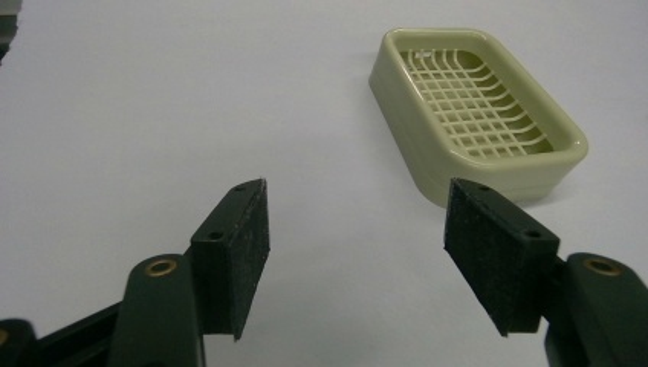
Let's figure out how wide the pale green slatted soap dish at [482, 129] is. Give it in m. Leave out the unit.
0.129
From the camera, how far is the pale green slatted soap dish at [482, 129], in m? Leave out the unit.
0.196
